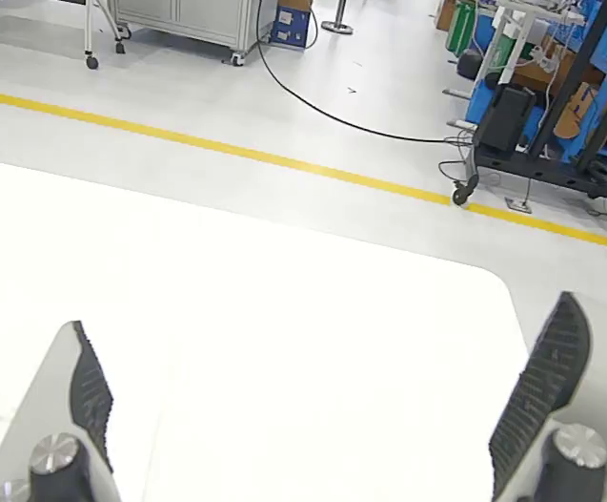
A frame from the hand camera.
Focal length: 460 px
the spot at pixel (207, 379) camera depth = 35 cm
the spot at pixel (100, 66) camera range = 284 cm
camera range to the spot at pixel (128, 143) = 214 cm
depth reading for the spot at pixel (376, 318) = 45 cm
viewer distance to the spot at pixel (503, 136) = 233 cm
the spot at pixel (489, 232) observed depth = 204 cm
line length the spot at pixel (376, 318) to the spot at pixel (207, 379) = 18 cm
